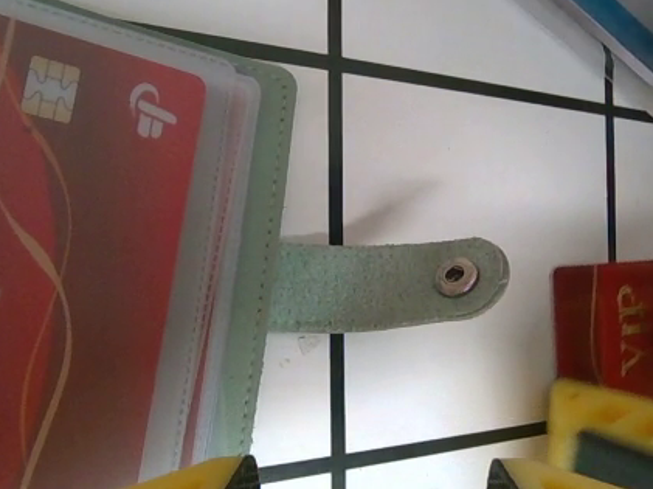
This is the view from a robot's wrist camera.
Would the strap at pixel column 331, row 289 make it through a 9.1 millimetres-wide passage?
No.

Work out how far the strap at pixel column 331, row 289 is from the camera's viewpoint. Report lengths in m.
About 0.148 metres.

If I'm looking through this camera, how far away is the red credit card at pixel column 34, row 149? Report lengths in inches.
About 4.4 inches.

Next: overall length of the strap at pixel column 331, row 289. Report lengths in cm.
About 5.4 centimetres.

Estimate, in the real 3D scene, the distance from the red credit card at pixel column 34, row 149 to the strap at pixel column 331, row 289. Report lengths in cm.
About 6.9 centimetres.

